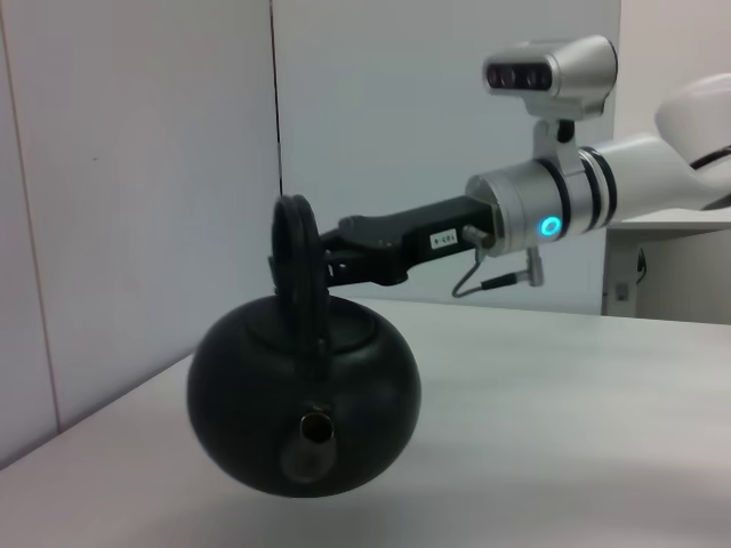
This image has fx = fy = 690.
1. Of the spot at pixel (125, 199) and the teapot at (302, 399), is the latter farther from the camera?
Nope
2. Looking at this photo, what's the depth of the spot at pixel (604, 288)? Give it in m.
1.900
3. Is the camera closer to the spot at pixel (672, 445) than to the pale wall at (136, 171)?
Yep
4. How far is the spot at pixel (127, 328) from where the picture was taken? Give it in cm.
64.3
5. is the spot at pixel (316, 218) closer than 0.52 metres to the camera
Nope
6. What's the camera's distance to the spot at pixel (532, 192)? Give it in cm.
43.3
